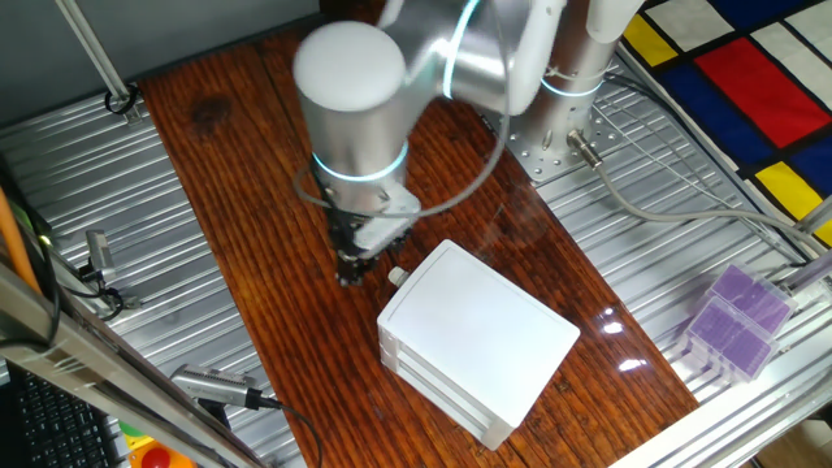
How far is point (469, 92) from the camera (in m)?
0.588
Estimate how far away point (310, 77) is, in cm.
48.0
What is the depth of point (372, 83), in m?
0.481
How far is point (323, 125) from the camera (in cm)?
53.0
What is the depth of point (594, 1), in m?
0.883
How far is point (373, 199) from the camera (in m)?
0.640
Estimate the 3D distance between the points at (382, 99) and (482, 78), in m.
0.118
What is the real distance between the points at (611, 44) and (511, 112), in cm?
49.2
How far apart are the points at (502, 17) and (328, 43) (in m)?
0.178
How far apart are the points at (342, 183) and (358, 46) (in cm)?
17.1
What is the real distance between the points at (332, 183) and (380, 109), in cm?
13.7
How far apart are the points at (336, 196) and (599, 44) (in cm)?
57.0
